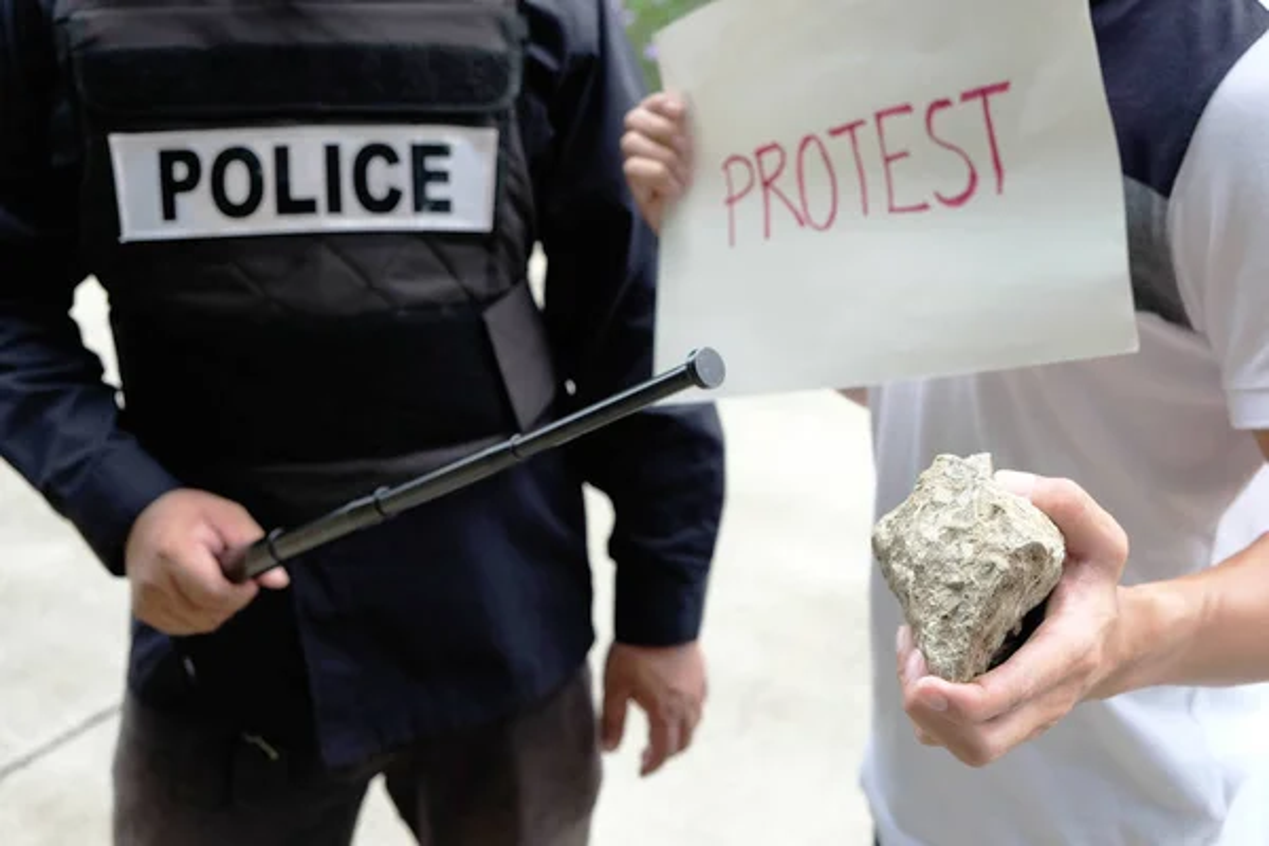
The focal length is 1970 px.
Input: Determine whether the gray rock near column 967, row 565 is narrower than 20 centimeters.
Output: yes
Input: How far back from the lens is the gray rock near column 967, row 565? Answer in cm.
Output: 98.0
